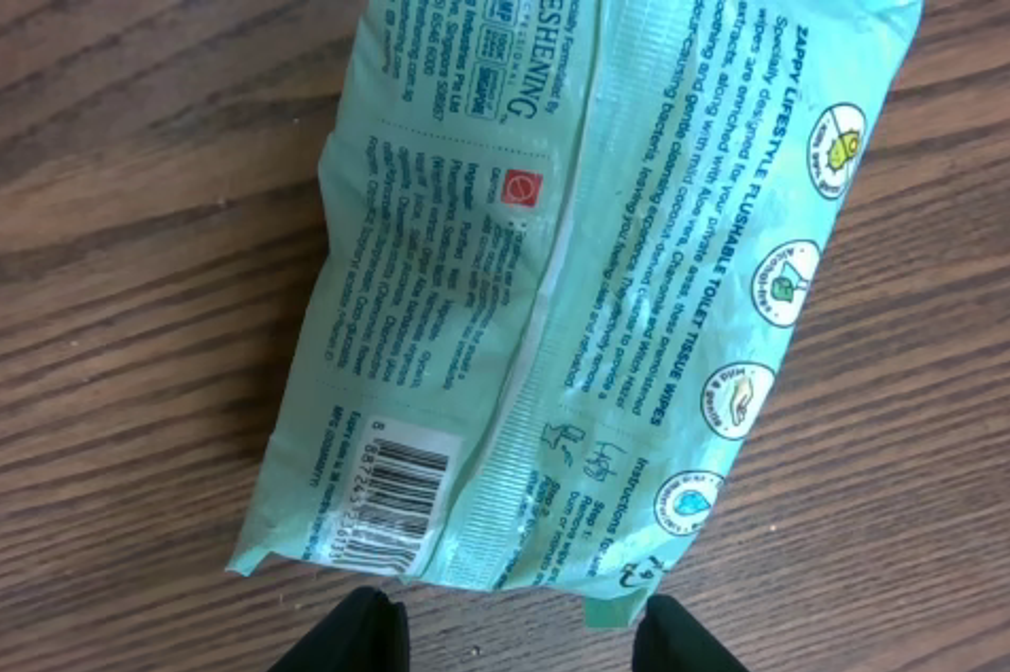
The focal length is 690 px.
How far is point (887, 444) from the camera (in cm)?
14.9
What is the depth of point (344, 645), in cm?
7.5
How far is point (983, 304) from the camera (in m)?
0.139
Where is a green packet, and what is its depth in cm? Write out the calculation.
Position in the image: (590, 160)
Endpoints: (329, 231), (791, 333)
Span in the image = sqrt((791 - 329)**2 + (333 - 231)**2) = 473 px
Real span ~ 7.1 cm
Distance from the camera = focal length * real span / span in the image = 690 * 7.1 / 473 = 10.4 cm
